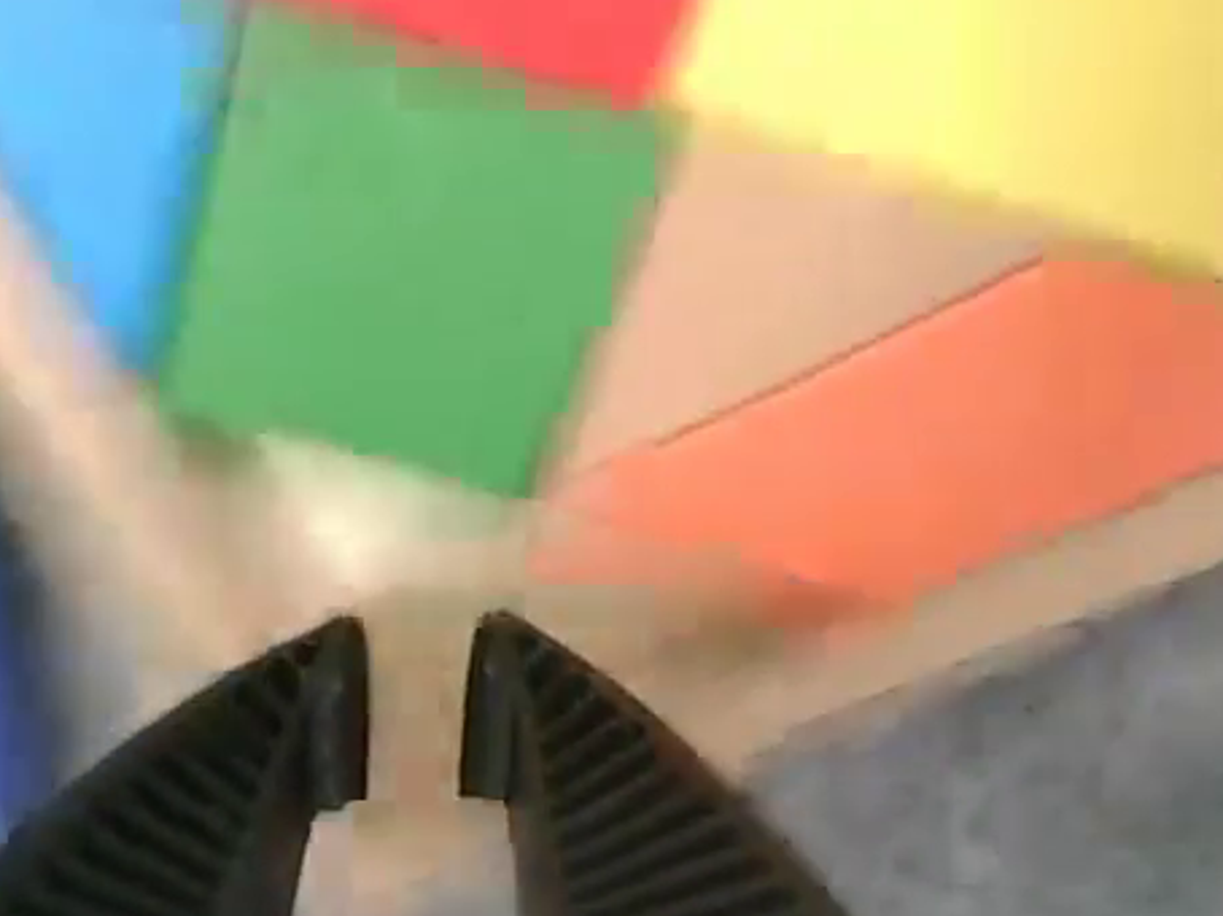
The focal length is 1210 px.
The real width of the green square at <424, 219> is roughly 4 centimeters.
